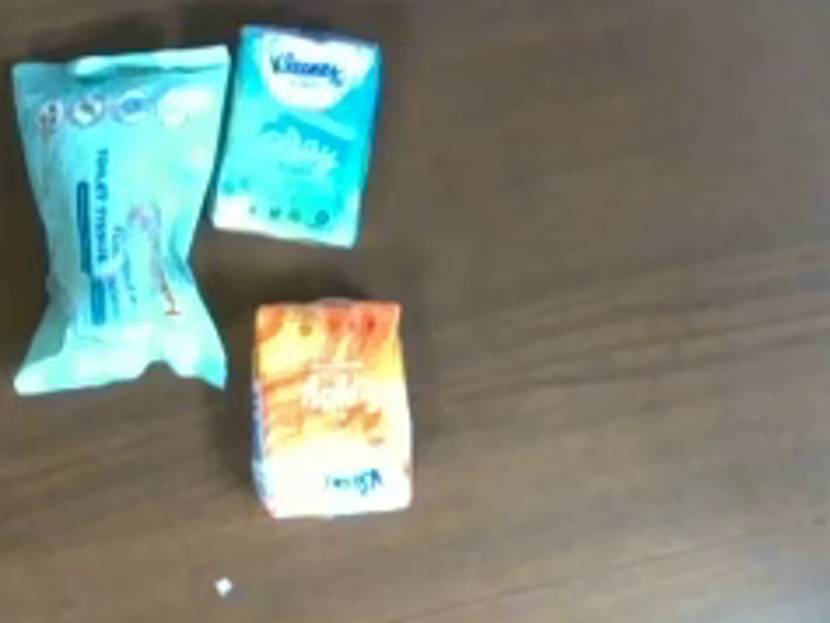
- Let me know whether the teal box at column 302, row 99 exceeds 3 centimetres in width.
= Yes.
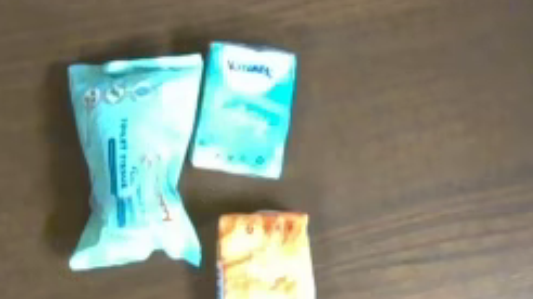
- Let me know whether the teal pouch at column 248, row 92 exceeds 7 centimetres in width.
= No.
